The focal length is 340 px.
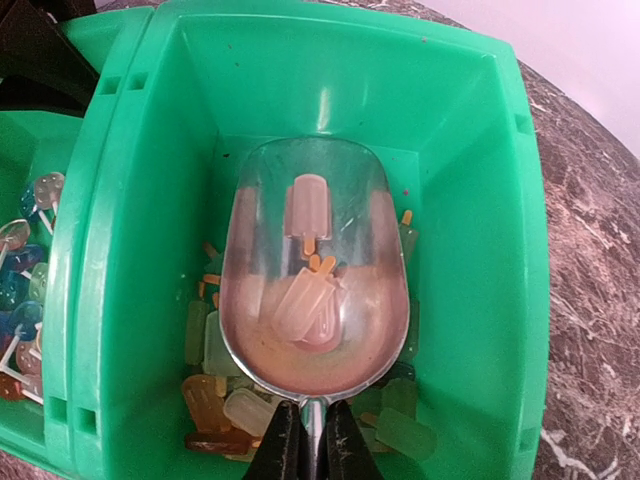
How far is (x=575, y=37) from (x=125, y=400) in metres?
0.511

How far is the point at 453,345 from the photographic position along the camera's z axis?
11.3 cm

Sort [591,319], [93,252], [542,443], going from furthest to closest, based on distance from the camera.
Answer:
[591,319], [542,443], [93,252]

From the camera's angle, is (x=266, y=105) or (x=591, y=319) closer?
(x=266, y=105)

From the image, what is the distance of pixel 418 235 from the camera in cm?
15.1

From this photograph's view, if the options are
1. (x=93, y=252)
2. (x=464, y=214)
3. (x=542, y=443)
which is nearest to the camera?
(x=93, y=252)

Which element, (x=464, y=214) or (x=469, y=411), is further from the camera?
(x=464, y=214)

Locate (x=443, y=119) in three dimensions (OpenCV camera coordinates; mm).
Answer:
(56, -51, 132)

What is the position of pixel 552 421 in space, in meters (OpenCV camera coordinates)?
(0.142, 0.106, 0.147)

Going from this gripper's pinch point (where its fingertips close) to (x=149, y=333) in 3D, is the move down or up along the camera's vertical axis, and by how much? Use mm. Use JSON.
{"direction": "up", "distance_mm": 24}

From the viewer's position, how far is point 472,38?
9.1 centimetres

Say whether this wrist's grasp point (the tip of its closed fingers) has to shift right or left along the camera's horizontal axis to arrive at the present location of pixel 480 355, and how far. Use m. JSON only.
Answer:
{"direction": "right", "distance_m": 0.053}

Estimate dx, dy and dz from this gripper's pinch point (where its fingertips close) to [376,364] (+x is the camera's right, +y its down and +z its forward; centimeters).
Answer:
(1.9, -1.5, 0.4)

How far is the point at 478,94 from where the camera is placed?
0.337 feet

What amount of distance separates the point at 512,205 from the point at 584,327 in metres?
0.171

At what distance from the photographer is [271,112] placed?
138 mm

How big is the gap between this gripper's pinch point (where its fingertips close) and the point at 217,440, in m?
0.050

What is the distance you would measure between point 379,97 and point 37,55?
12.6 cm

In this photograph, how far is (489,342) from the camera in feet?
0.300

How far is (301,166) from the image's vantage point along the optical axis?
0.461ft

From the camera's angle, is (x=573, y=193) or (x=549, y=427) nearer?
(x=549, y=427)

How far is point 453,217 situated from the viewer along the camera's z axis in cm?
12.5

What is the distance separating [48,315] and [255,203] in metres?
0.082

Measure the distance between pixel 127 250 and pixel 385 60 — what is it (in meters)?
0.099

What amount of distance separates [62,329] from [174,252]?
0.166 feet

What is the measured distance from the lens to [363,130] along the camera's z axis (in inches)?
5.84

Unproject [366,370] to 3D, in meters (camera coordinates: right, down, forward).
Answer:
(0.016, 0.038, 0.096)
